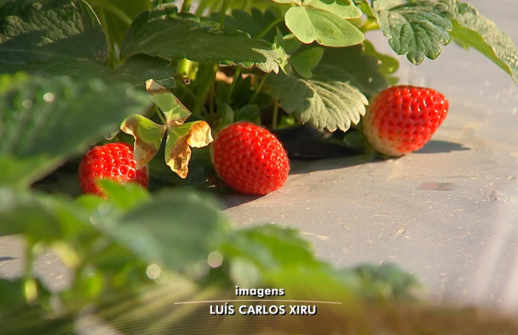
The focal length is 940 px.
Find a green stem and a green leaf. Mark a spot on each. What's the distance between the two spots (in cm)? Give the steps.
Green stem: at (109, 41), depth ≈ 46.9 cm
Green leaf: at (194, 41), depth ≈ 40.7 cm
Gap in the image plane ≈ 4.7 cm
Depth gap = 46.9 - 40.7 = 6.2 cm
Total distance = √(gap in the image plane² + depth gap²) = √(4.7² + 6.2²) = 7.8 cm
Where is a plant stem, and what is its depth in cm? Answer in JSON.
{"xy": [212, 90], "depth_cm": 46.8}
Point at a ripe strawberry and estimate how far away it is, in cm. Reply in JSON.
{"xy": [404, 118], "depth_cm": 45.5}
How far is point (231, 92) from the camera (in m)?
0.47
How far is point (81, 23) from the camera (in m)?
0.41
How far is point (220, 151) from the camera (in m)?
0.42
